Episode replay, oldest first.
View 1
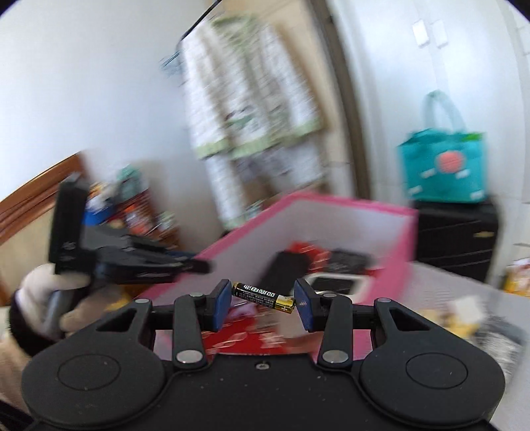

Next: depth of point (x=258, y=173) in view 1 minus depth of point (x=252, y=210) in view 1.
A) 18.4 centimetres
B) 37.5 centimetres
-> B
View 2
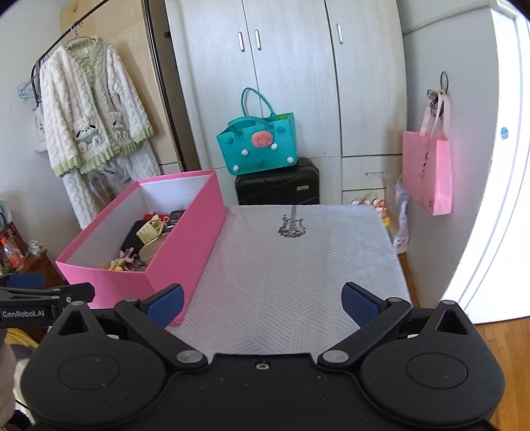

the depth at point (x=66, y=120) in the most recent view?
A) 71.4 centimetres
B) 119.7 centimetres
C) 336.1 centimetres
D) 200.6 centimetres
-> A
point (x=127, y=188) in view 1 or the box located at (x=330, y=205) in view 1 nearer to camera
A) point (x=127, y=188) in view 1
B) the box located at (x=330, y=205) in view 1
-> B
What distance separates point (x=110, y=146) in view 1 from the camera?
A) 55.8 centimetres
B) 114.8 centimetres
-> B
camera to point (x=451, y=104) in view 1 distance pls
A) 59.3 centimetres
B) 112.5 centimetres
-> A
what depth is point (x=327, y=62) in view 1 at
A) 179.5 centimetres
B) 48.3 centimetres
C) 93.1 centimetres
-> C
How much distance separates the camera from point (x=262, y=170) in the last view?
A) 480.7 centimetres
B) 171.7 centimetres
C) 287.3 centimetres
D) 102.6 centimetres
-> D
